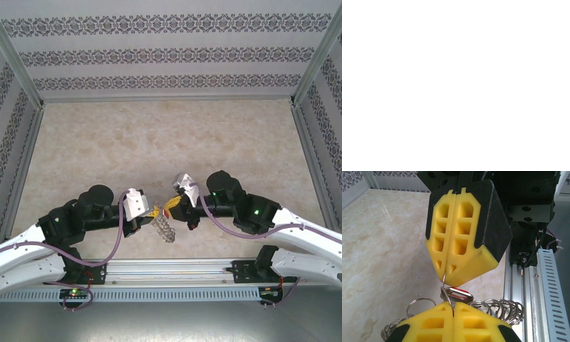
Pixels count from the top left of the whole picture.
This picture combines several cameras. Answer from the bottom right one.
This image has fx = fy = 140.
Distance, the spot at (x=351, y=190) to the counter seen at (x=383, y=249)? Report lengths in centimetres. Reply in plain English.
I'd say 47.9 cm.
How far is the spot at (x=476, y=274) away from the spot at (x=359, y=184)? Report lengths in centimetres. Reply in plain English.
I get 89.3 cm.
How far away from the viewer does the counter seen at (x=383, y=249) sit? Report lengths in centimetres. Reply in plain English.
Its depth is about 45.1 cm.
